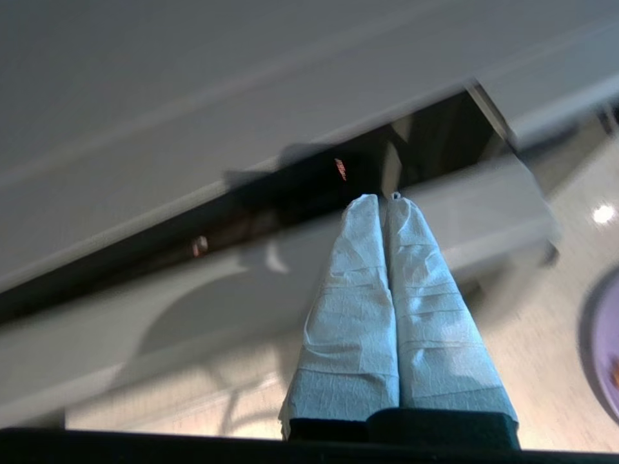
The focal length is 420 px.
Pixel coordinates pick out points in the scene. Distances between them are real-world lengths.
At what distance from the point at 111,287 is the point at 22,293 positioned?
30 millimetres

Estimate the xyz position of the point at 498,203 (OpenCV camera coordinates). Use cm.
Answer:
(6.7, -1.0, 14.2)

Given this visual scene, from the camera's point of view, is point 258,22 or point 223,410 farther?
point 223,410

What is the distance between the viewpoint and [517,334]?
0.40m

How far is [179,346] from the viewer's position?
14.5 cm

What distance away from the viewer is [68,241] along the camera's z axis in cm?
15.4

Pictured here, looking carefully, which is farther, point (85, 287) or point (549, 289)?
point (549, 289)

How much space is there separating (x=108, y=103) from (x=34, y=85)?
0.122ft

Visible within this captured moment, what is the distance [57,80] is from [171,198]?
0.267 ft

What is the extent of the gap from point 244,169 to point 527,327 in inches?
14.21

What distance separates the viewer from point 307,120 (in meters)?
0.16

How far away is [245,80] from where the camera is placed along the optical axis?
0.17m

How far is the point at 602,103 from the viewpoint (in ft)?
0.51

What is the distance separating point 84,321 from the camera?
150 mm

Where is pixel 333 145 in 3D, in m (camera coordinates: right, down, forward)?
(0.009, -0.033, 0.159)

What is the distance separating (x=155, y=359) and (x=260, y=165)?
7.8 centimetres

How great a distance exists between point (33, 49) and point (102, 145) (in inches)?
2.62

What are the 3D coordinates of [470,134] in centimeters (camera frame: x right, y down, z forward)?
(6.6, -4.0, 16.7)

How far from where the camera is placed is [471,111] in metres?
0.16

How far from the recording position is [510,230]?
13.8cm

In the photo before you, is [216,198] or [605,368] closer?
[216,198]
